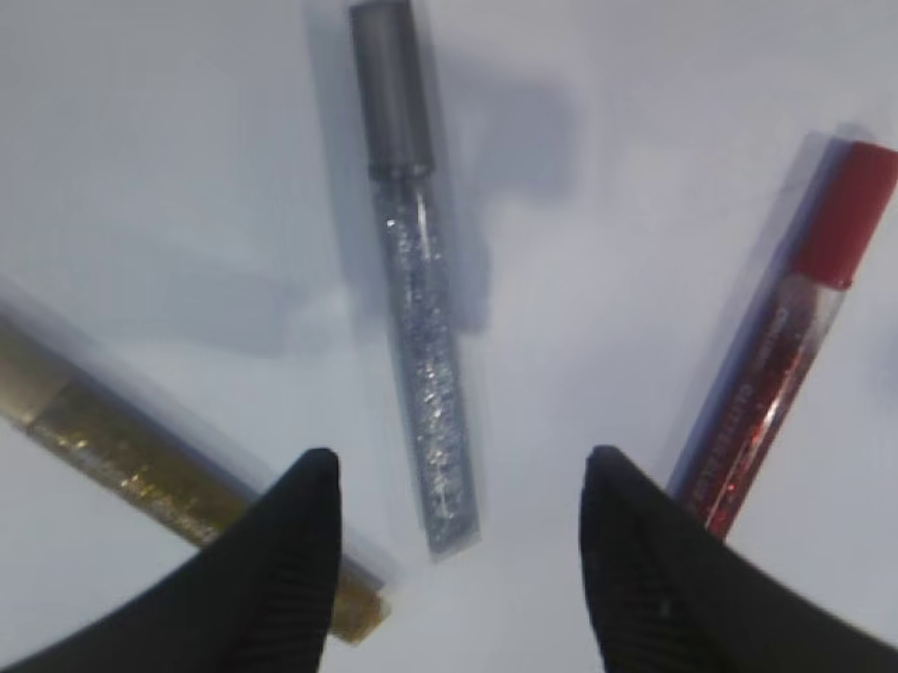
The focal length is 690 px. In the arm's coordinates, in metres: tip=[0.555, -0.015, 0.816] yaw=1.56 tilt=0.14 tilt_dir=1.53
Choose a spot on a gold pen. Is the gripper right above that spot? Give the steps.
Gold pen: at (126, 447)
Spot straight below the gripper: (434, 384)
Offset right in the picture: about -0.067 m
Offset up in the picture: about -0.008 m
Picture right, in the arm's axes = (cos(yaw), sin(yaw)) = (cos(1.56), sin(1.56)) = (0.011, 1.000)
Picture up, in the arm's axes = (-sin(yaw), cos(yaw)) = (-1.000, 0.011)
Move = offset right * picture right + offset up * picture up = -0.067 * (0.011, 1.000) + (-0.008) * (-1.000, 0.011) = (0.007, -0.067) m
Goal = tip + move = (0.555, -0.015) + (0.007, -0.067) = (0.562, -0.082) m
Distance to move = sqrt(0.007^2 + (-0.067)^2) = 0.067 m
Lined up (within 0.02 m)? 0.067 >= 0.02, so no
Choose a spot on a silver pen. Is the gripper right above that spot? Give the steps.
Silver pen: at (421, 323)
Spot straight below the gripper: (434, 384)
Offset right in the picture: about -0.003 m
Offset up in the picture: about 0.015 m
Picture right, in the arm's axes = (cos(yaw), sin(yaw)) = (cos(1.56), sin(1.56)) = (0.011, 1.000)
Picture up, in the arm's axes = (-sin(yaw), cos(yaw)) = (-1.000, 0.011)
Move = offset right * picture right + offset up * picture up = -0.003 * (0.011, 1.000) + 0.015 * (-1.000, 0.011) = (-0.015, -0.003) m
Goal = tip + move = (0.555, -0.015) + (-0.015, -0.003) = (0.540, -0.018) m
Distance to move = sqrt((-0.015)^2 + (-0.003)^2) = 0.015 m
Lined up (within 0.02 m)? 0.015 < 0.02, so yes
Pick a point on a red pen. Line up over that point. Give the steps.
Red pen: at (786, 349)
Spot straight below the gripper: (434, 384)
Offset right in the picture: about 0.087 m
Offset up in the picture: about 0.003 m
Picture right, in the arm's axes = (cos(yaw), sin(yaw)) = (cos(1.56), sin(1.56)) = (0.011, 1.000)
Picture up, in the arm's axes = (-sin(yaw), cos(yaw)) = (-1.000, 0.011)
Move = offset right * picture right + offset up * picture up = 0.087 * (0.011, 1.000) + 0.003 * (-1.000, 0.011) = (-0.002, 0.087) m
Goal = tip + move = (0.555, -0.015) + (-0.002, 0.087) = (0.553, 0.072) m
Distance to move = sqrt((-0.002)^2 + 0.087^2) = 0.087 m
Lined up already (within 0.02 m)? 0.087 >= 0.02, so no
